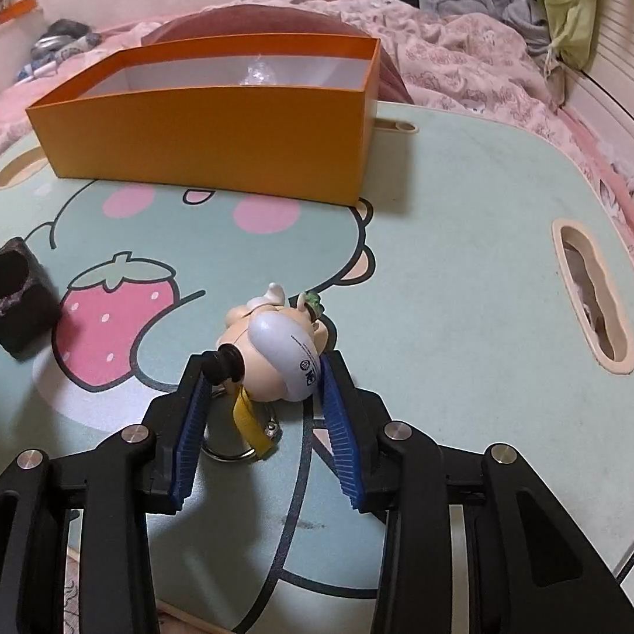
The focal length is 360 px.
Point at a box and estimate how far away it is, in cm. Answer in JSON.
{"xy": [159, 113], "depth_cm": 17.6}
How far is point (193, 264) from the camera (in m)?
0.17
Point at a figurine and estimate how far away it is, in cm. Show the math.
Location: (279, 339)
Opposite edges: (225, 331), (318, 355)
Span in the image = √((318 − 225)² + (355 − 331)²) = 96 px
True span ≈ 3.0 cm
Distance from the camera = focal length × true span / span in the image = 360 × 3.0 / 96 = 11.2 cm
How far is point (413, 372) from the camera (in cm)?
12.3
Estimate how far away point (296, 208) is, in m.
0.19
